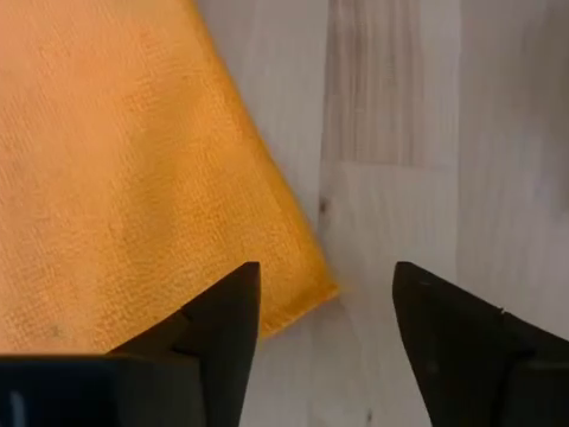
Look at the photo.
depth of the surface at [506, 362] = 5.8 centimeters.
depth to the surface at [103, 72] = 12.3 centimeters.
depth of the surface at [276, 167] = 12.4 centimeters.
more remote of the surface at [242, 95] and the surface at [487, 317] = The surface at [242, 95].
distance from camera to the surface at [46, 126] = 12.1 centimeters.
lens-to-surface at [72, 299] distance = 11.7 centimeters.
